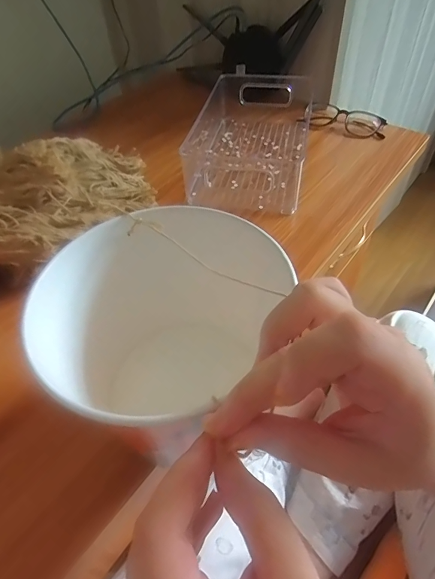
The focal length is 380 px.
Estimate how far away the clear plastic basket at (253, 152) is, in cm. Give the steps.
Opposite edges: (239, 72), (239, 213)
Physical size ~ 21.3 cm
Apparent size = 213 - 72 = 141 px
Depth = focal length * physical size / apparent size = 380 * 21.3 / 141 = 57.4 cm
